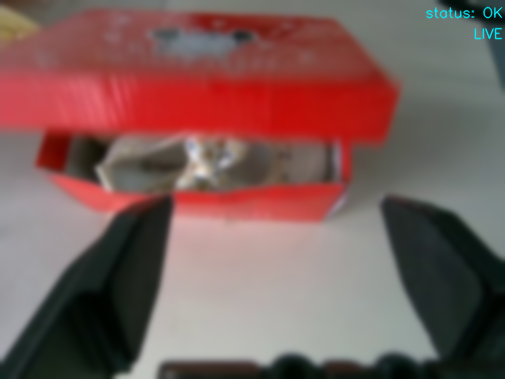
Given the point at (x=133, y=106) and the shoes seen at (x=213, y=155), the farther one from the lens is the shoes seen at (x=213, y=155).
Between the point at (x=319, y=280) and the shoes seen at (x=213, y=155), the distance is 12.1 cm.
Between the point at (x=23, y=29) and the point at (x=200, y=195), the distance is 24.2 cm.
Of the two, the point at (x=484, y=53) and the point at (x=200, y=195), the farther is the point at (x=484, y=53).
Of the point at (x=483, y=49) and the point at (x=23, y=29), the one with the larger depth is the point at (x=483, y=49).
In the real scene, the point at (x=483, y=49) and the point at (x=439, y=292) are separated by 36.1 cm, point to point.
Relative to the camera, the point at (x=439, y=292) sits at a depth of 7.3 cm.
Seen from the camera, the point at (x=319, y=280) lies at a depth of 22.9 cm.
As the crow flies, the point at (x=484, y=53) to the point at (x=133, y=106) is 36.5 cm.
